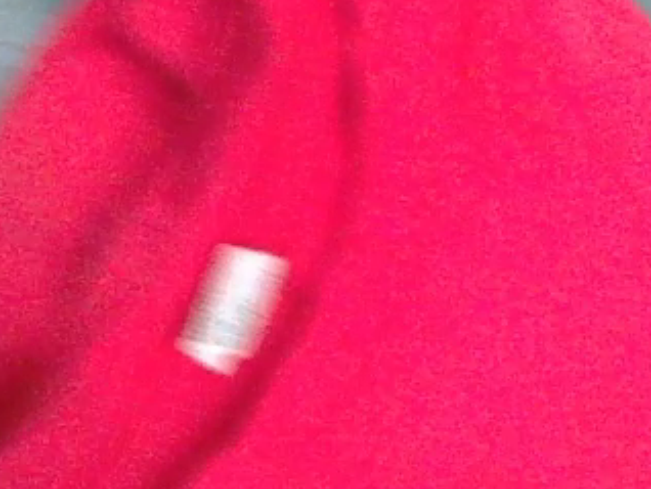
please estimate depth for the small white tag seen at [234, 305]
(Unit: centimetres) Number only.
18.5

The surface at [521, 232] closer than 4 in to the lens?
no

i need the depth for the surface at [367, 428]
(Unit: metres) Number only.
0.203

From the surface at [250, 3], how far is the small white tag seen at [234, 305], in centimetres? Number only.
6.7

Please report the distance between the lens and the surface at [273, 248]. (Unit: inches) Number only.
7.4

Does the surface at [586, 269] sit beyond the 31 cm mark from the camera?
no

